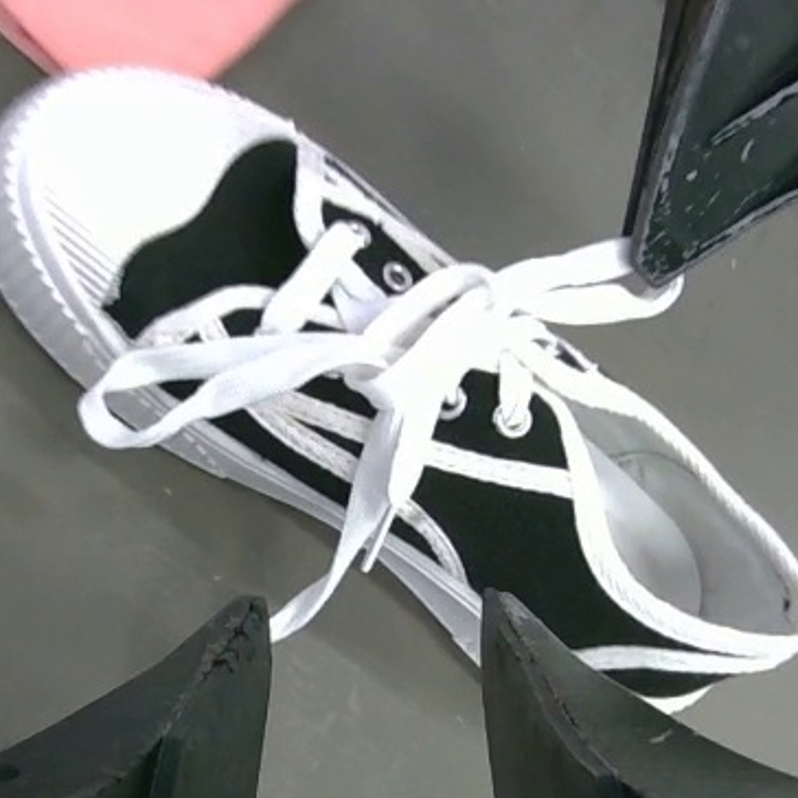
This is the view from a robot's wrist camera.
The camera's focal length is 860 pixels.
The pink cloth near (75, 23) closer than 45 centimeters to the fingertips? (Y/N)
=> Y
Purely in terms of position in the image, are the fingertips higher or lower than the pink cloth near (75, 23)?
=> In the image, the fingertips appear lower than the pink cloth near (75, 23).
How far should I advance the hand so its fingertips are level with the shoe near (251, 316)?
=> Still 8 centimeters.
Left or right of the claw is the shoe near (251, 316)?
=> Left, I think.
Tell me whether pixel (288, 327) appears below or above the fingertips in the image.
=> In the image, pixel (288, 327) is above the fingertips.
